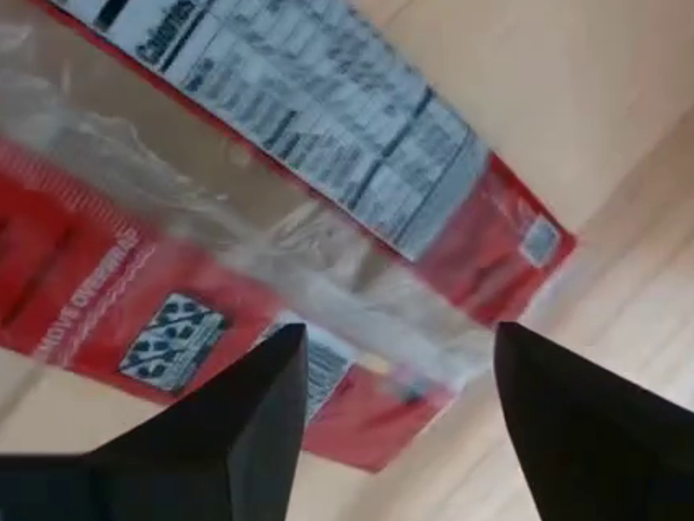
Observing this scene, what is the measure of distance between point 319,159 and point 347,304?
0.048 m

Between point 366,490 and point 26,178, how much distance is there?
0.546 ft

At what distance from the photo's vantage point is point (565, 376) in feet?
0.260

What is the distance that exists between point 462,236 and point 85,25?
0.115 meters

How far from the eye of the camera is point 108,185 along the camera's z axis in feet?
0.413

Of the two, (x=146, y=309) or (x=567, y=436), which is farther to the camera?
(x=146, y=309)

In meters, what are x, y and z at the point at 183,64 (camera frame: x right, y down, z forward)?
(-0.037, -0.044, 0.119)

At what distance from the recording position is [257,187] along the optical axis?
0.138 meters

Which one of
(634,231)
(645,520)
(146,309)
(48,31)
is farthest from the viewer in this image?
(634,231)

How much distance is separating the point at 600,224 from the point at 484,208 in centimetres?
5.2

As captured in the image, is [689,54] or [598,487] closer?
[598,487]

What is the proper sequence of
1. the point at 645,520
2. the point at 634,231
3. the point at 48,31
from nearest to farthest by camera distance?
the point at 645,520 < the point at 48,31 < the point at 634,231

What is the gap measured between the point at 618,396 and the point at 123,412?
0.135 meters

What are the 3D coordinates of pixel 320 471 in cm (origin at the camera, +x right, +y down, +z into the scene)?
(-1.0, 7.9, 19.9)

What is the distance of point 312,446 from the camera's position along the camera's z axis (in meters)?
0.190

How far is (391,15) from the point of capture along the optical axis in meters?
0.129

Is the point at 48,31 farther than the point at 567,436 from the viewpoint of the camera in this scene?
Yes

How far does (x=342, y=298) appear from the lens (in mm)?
163

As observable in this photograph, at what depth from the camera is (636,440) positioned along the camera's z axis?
0.062m

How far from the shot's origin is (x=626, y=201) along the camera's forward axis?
0.184 meters

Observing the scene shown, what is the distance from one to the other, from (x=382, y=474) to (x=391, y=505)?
2.3cm

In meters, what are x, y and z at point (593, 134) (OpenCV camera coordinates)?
(0.079, -0.040, 0.165)

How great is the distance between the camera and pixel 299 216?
146 millimetres
